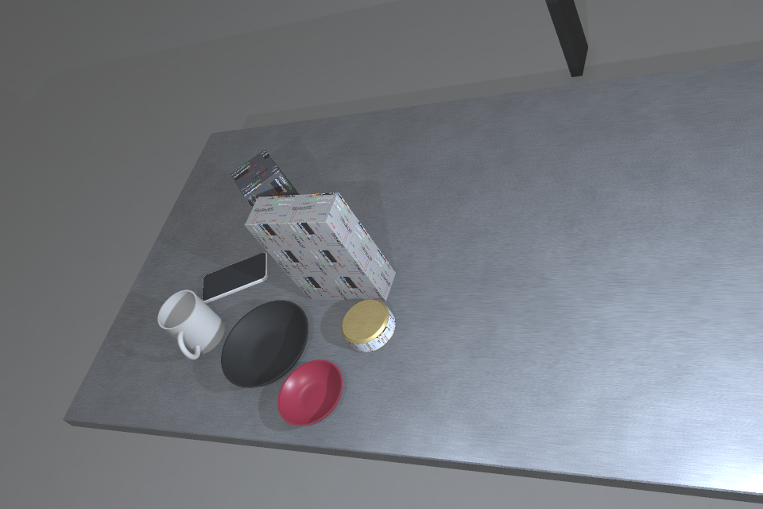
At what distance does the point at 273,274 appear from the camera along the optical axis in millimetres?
1505

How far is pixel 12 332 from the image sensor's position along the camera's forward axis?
2891 mm

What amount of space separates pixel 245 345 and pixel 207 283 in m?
0.21

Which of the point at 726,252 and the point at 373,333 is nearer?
the point at 726,252

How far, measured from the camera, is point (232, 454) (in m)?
2.12

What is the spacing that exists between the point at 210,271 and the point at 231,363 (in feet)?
0.89

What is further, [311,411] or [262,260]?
[262,260]

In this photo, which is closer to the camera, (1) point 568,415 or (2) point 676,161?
(1) point 568,415

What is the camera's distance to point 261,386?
1.31 m

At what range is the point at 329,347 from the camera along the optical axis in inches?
52.63

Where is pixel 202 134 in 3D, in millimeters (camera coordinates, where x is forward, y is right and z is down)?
(3148, -699, -469)

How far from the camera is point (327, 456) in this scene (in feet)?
6.54

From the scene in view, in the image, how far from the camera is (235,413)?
1.34 meters

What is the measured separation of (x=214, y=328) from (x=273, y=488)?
0.72m

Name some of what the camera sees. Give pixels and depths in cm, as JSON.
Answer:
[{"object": "bowl", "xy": [310, 393], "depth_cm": 129.1}]

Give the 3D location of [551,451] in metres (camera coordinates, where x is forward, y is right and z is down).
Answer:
(1.062, 0.224, 0.259)

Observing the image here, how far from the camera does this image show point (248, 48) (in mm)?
3398

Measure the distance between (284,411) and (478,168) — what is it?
0.54 m
